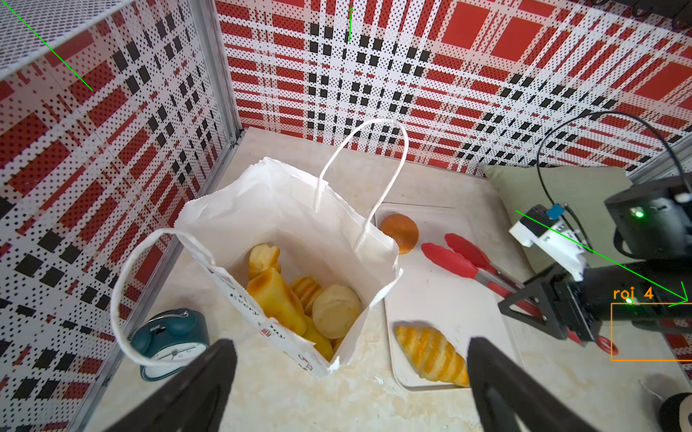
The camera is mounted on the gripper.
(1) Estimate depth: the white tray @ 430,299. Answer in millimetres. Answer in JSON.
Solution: {"value_mm": 521}
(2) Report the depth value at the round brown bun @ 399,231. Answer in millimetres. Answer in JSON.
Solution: {"value_mm": 547}
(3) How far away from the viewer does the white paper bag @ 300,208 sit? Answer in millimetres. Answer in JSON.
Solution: {"value_mm": 344}
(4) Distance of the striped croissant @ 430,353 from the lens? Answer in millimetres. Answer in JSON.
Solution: {"value_mm": 416}
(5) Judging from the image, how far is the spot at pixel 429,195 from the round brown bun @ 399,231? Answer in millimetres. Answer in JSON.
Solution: {"value_mm": 204}
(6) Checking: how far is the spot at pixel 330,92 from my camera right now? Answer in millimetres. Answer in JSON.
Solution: {"value_mm": 633}
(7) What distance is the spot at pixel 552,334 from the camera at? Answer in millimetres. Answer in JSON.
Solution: {"value_mm": 298}
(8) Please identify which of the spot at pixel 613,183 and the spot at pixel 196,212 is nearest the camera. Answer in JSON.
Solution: {"value": "spot at pixel 196,212"}
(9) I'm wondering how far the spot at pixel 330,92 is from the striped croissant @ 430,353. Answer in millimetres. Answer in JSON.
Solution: {"value_mm": 595}
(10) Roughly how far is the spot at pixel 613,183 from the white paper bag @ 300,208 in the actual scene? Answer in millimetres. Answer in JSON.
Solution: {"value_mm": 819}
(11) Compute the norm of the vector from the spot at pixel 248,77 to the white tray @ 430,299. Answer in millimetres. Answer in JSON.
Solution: {"value_mm": 661}
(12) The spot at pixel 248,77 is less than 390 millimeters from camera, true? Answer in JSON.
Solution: {"value": false}
